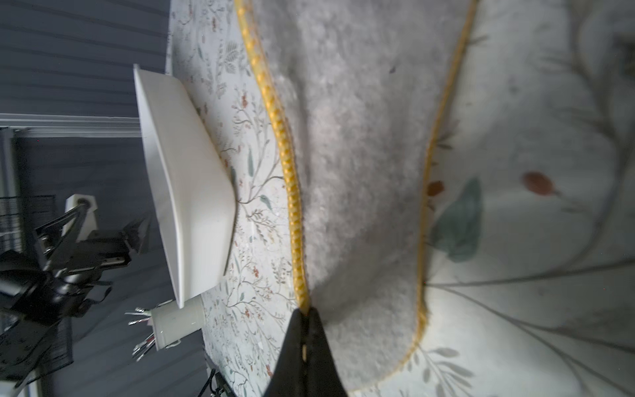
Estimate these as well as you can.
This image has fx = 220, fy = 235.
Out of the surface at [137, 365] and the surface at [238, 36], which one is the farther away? the surface at [137, 365]
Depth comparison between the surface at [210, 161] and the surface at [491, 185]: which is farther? the surface at [210, 161]
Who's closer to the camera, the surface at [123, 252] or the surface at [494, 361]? the surface at [494, 361]
